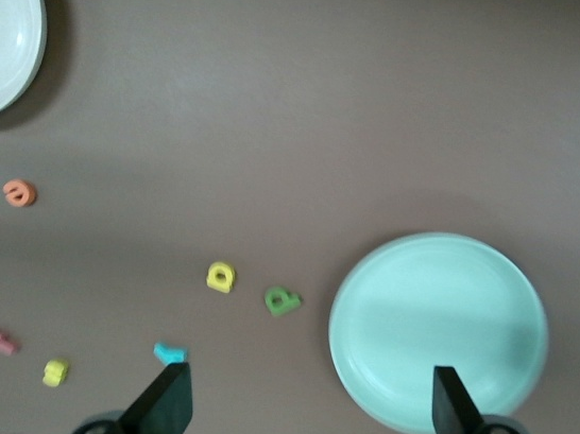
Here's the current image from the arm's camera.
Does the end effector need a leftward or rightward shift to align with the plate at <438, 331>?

From what I can see, right.

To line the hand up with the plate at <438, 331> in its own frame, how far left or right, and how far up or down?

Move 10.7 centimeters to the right and 7.3 centimeters down.

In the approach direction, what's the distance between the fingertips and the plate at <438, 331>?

That'd be 23.3 centimeters.

